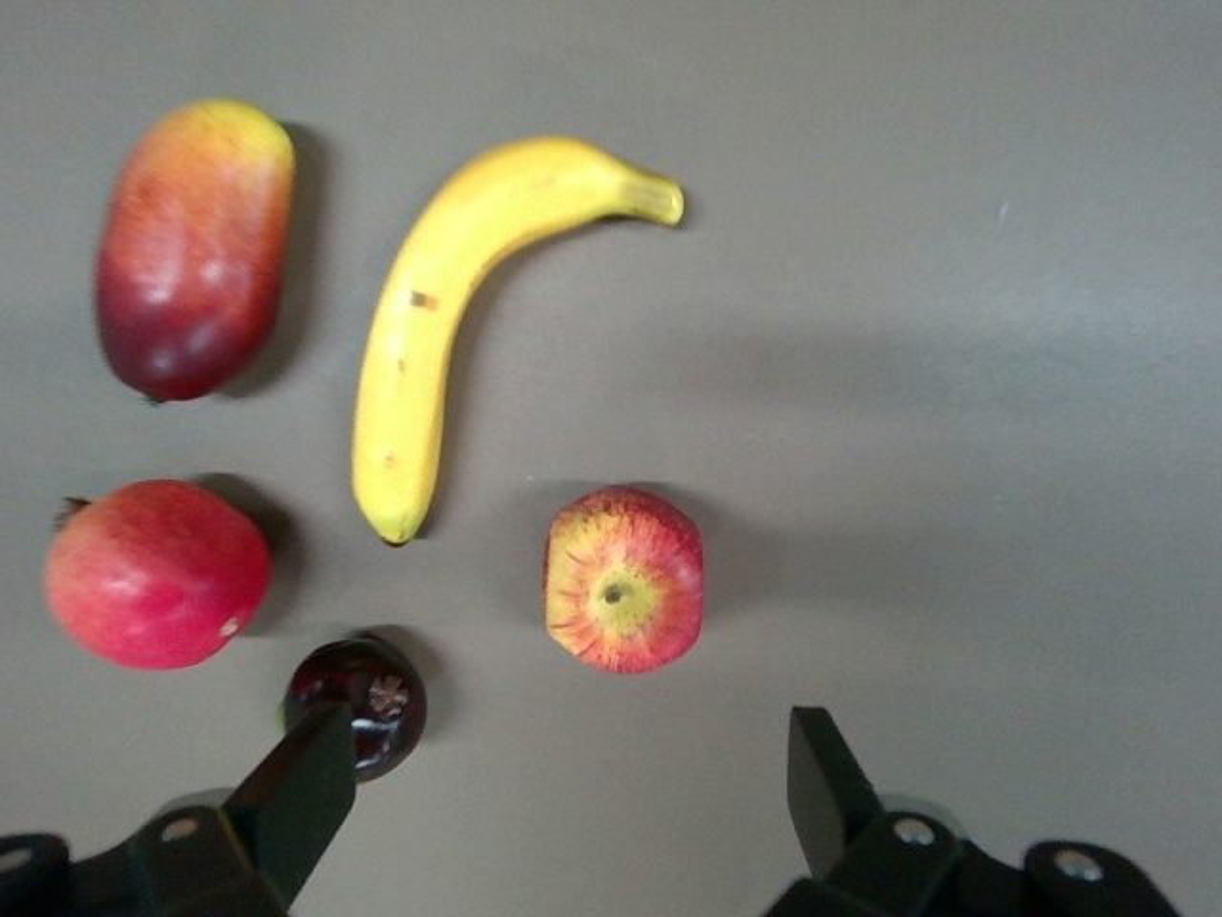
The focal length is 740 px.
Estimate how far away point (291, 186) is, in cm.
29.9
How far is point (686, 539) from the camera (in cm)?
28.1
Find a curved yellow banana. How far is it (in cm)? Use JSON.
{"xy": [531, 190], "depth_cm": 28.4}
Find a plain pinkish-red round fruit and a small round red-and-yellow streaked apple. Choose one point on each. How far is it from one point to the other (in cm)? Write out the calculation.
Plain pinkish-red round fruit: at (159, 572), depth ≈ 28.3 cm
Small round red-and-yellow streaked apple: at (625, 554), depth ≈ 27.6 cm
Offset across the image ≈ 18.0 cm
Depth offset = 28.3 − 27.6 = 0.7 cm
Distance = √(offset across the image² + depth offset²) = √(18.0² + 0.7²) = 18.0 cm
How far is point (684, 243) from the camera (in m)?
0.317
